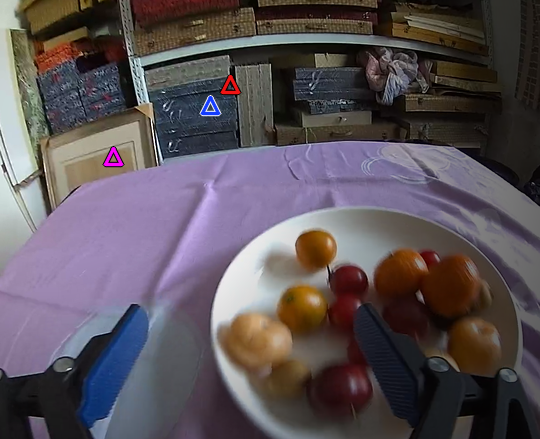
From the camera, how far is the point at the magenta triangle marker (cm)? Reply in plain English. I'd estimate 112.6 centimetres.
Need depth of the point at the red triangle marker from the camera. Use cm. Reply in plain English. About 114.7 centimetres from the camera.
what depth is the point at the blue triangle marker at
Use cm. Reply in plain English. That's 119.1 centimetres.
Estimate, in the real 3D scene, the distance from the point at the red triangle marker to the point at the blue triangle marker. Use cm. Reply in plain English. About 13.4 centimetres.
